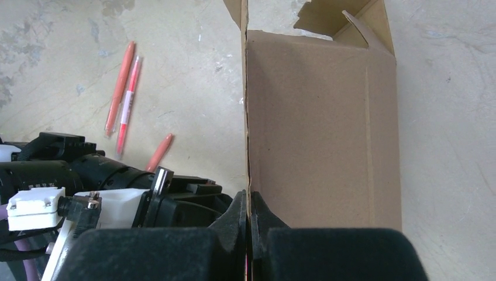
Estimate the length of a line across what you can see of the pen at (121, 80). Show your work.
Actual size ≈ 14.7 cm
Edge pixels: (107, 136), (132, 41)
Apparent size = √((132 − 107)² + (136 − 41)²) = 98 px
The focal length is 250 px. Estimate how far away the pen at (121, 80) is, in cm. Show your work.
Distance = focal length × actual size / apparent size = 250 × 14.7 / 98 = 37.5 cm
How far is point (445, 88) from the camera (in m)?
0.278
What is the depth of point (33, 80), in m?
0.422
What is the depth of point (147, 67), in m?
0.369
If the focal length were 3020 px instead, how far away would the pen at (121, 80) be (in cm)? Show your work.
Distance = focal length × actual size / apparent size = 3020 × 14.7 / 98 = 453.0 cm
